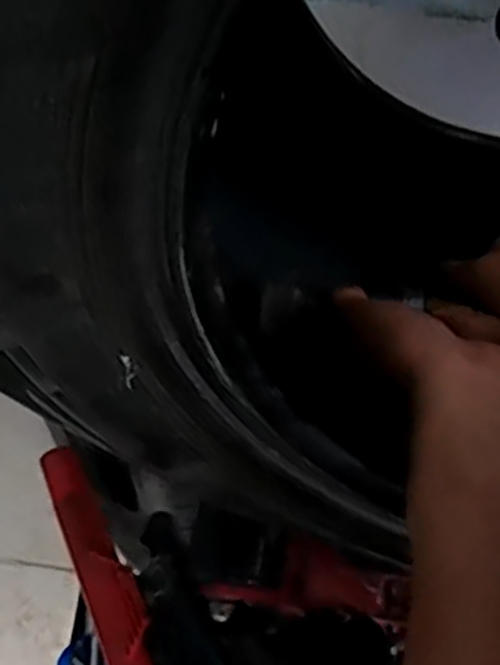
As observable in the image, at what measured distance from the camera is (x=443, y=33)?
2.401ft

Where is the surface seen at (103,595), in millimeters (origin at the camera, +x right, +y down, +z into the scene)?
(-105, 190, 541)

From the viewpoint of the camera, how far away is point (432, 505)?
36.0cm

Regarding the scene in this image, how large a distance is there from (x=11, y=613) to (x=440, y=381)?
1.42 meters

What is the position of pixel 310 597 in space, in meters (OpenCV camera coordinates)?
(0.045, 0.198, 0.551)

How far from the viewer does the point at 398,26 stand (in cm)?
74.2

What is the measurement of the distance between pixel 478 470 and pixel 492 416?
3.0 centimetres

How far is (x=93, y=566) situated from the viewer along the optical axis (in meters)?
0.55

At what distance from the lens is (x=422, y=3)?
72.9cm

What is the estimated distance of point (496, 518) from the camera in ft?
1.15

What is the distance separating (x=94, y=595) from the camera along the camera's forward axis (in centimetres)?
54.1

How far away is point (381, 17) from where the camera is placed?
74.1cm

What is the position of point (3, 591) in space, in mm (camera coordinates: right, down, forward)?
(-511, 541, 1573)

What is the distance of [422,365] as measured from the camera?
391 mm
